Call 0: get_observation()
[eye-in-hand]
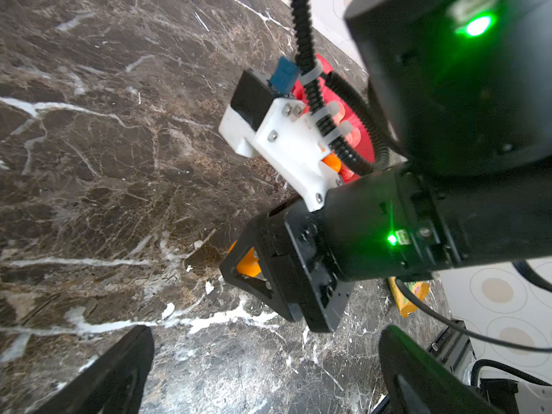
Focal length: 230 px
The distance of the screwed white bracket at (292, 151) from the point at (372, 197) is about fifty-six millimetres.
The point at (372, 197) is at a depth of one hundred twenty-one millimetres.
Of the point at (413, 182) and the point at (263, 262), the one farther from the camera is the point at (263, 262).
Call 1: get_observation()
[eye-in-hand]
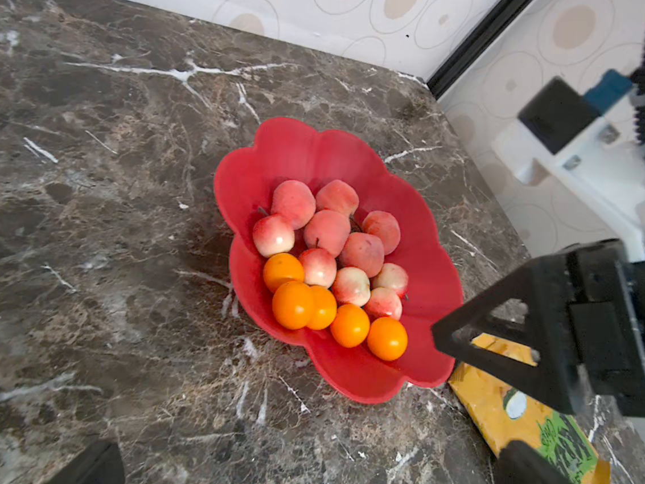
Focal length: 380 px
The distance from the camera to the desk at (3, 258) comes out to two hundred twenty-six millimetres.
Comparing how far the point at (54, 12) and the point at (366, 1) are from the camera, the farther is the point at (366, 1).
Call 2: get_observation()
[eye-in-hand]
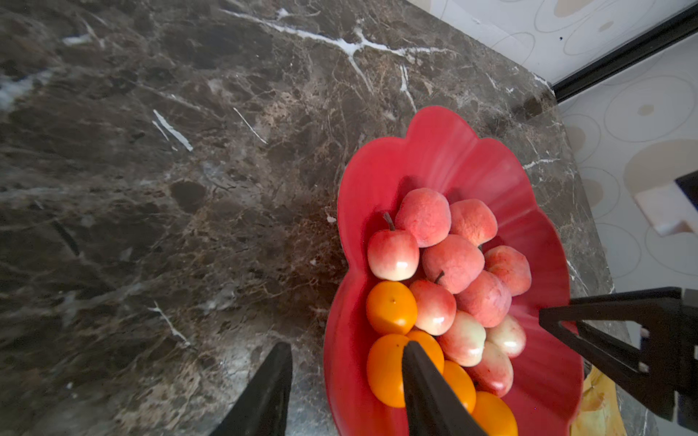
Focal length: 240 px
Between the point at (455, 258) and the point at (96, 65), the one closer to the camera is the point at (96, 65).
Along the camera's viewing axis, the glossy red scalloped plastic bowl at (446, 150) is one hundred ninety-seven millimetres out.
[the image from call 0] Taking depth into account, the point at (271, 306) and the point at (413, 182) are one hundred ten millimetres apart.
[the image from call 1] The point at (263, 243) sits three hundred eleven millimetres from the camera.
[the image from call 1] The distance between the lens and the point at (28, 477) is one hundred eighty-seven millimetres.
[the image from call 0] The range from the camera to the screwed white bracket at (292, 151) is one hundred forty-nine millimetres.
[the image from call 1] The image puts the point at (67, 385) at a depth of two hundred fourteen millimetres.
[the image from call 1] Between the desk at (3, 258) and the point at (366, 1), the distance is five hundred forty-three millimetres.
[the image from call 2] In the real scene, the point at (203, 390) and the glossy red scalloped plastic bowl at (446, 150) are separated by two hundred thirteen millimetres, point to point.
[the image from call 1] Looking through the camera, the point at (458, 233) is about five hundred thirty-nine millimetres away.
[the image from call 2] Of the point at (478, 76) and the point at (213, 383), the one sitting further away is the point at (478, 76).
